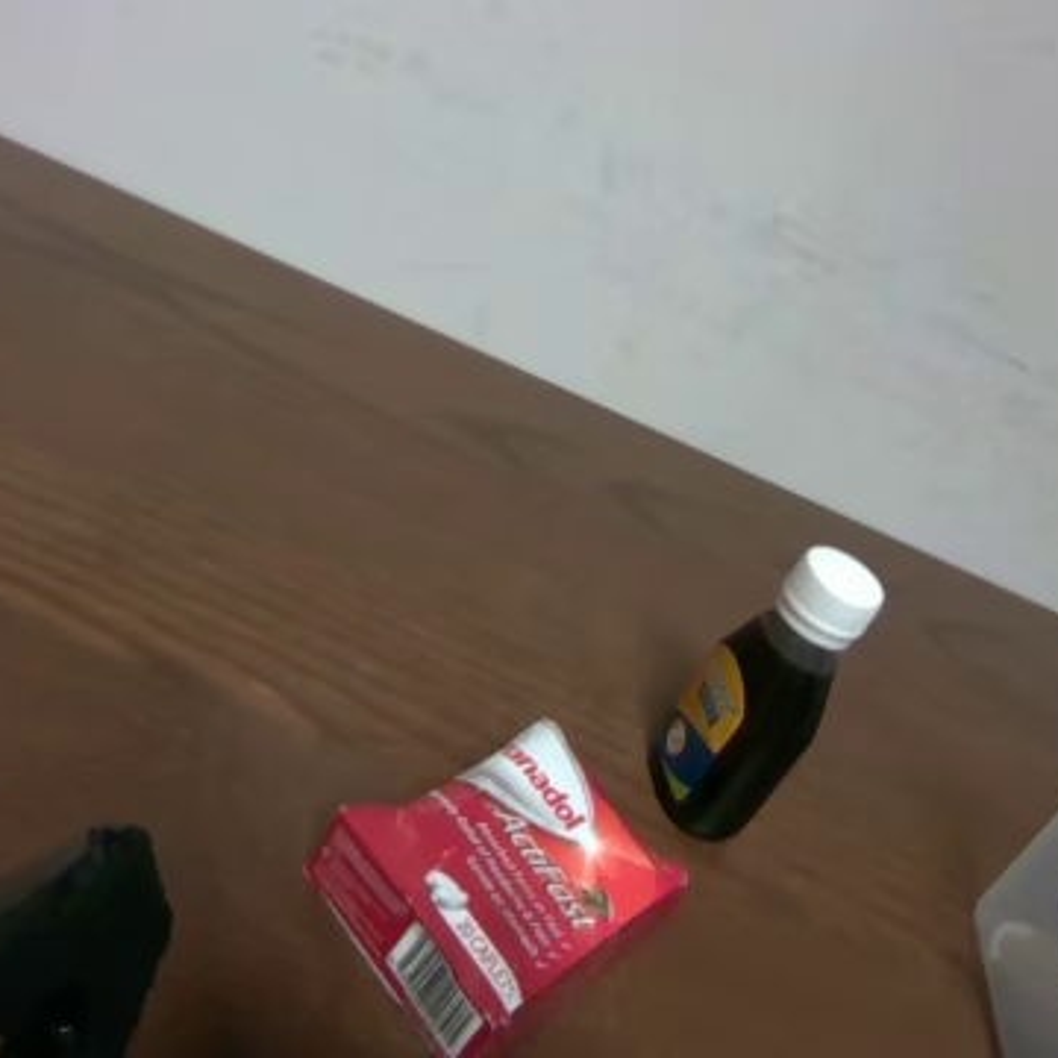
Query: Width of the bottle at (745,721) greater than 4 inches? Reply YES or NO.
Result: NO
